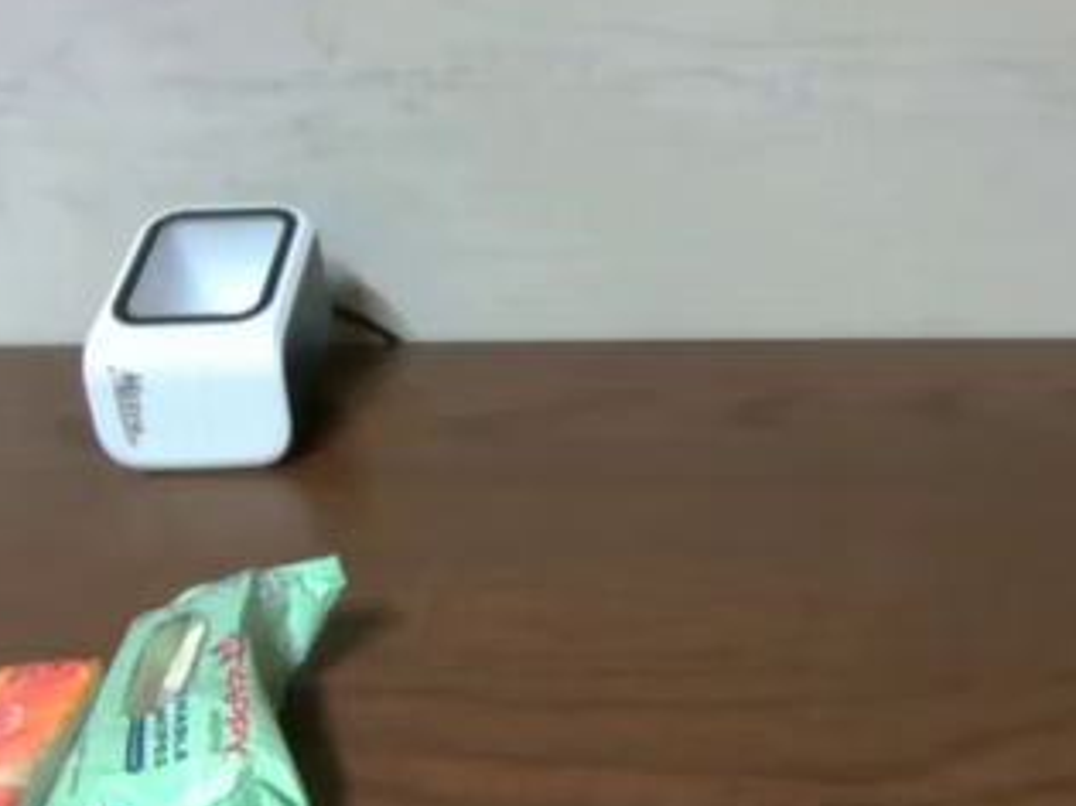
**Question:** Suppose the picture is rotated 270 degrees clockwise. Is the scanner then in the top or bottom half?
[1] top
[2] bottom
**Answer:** 2

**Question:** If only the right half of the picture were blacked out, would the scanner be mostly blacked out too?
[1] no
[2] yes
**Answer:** 1

